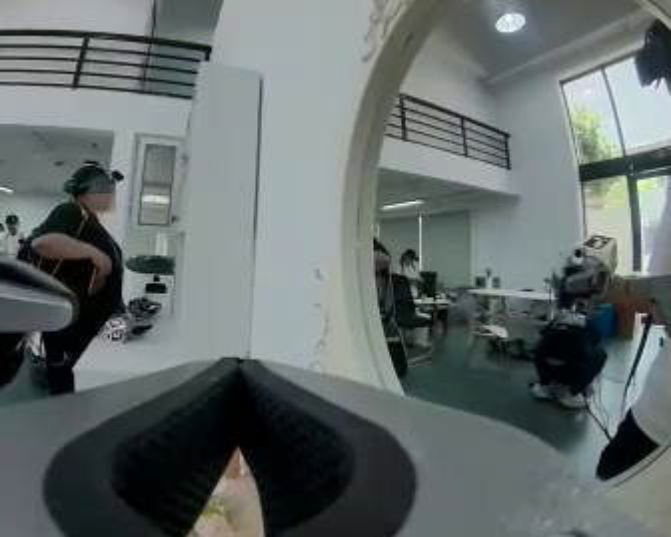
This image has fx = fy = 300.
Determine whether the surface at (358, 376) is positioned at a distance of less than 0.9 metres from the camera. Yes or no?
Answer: yes
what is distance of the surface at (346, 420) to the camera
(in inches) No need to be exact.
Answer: The depth is 3 inches.
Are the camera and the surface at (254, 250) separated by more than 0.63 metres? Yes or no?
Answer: yes
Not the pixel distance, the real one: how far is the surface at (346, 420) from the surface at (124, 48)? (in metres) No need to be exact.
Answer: It's about 4.10 metres.
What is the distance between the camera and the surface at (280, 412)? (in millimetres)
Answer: Somewhere near 88 millimetres.
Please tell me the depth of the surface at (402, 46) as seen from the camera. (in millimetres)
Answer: The camera is 372 millimetres from the surface at (402, 46).
